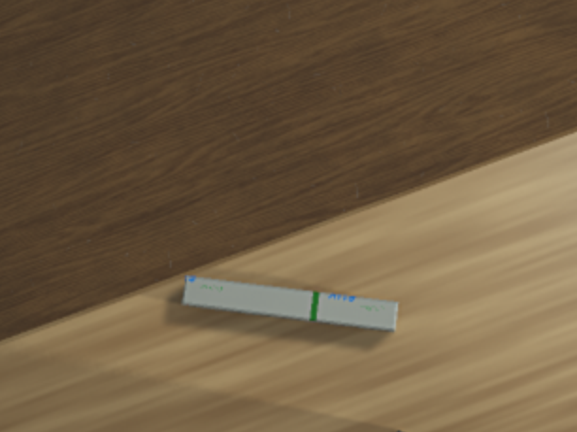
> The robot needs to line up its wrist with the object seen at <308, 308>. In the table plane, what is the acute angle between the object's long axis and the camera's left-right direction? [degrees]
7 degrees
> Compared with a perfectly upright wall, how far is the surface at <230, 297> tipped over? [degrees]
89 degrees
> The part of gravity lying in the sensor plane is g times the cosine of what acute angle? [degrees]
80 degrees
